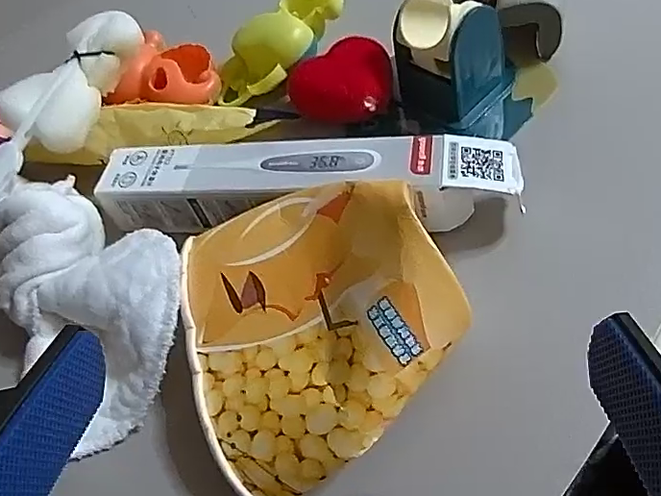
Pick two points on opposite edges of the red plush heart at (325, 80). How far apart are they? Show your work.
Physical size ≈ 4.7 cm
Opposite edges: (288, 80), (392, 80)
Size in the image = 392 - 288 = 104 px
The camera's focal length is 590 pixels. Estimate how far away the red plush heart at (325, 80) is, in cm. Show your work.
Depth = focal length × physical size / size in the image = 590 × 4.7 / 104 = 26.7 cm
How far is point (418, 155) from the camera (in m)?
0.206
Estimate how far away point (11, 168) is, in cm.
22.1
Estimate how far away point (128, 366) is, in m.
0.179
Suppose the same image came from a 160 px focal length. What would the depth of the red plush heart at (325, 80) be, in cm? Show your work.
Depth = focal length × physical size / size in the image = 160 × 4.7 / 104 = 7.2 cm
